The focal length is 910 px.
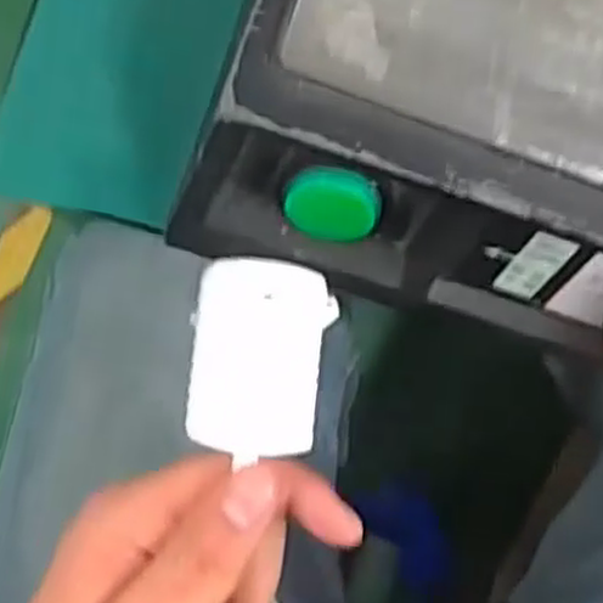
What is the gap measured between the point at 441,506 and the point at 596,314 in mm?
645

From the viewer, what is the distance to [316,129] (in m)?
0.302

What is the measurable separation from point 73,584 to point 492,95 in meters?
0.207

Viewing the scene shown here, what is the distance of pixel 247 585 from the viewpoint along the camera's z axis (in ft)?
1.041

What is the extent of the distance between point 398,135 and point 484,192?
3.6cm

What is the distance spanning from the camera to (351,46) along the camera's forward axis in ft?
0.968

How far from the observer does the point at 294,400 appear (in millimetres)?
302

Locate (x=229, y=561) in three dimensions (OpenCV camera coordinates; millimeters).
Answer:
(-22, 79, 286)

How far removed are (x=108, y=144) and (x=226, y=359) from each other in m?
0.119

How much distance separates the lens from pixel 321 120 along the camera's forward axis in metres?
0.301

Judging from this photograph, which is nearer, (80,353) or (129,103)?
(129,103)

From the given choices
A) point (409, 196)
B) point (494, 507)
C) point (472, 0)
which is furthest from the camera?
point (494, 507)

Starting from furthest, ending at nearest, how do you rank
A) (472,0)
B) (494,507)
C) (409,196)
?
1. (494,507)
2. (409,196)
3. (472,0)

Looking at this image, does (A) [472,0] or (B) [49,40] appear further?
(B) [49,40]

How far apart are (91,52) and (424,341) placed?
0.662 meters

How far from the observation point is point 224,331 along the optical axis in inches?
11.99

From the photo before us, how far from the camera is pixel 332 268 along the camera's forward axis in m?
0.363

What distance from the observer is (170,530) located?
11.57 inches

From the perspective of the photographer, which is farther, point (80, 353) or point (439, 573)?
point (439, 573)

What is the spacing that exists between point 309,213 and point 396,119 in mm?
54

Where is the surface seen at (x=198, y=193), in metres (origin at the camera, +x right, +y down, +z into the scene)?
(-0.039, -0.042, 0.353)

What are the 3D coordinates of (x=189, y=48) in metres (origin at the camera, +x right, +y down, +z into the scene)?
(-0.047, -0.106, 0.377)

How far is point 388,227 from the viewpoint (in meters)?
0.365
